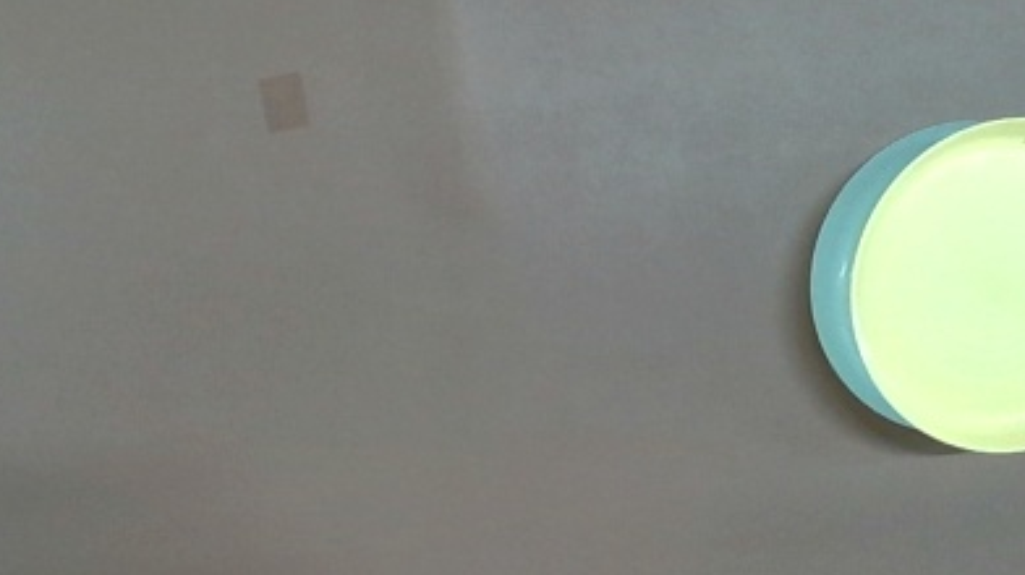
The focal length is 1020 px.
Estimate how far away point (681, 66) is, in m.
0.568
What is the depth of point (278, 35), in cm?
56.0
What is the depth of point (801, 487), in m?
0.604
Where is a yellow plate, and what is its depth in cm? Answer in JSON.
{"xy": [1015, 280], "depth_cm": 57.4}
